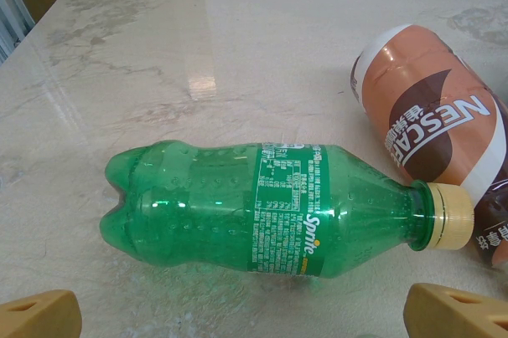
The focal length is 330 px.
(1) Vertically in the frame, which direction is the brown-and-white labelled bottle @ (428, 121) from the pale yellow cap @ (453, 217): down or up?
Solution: up
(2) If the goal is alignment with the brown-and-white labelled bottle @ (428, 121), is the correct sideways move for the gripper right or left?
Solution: right
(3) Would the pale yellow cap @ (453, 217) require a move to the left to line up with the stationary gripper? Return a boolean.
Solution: true
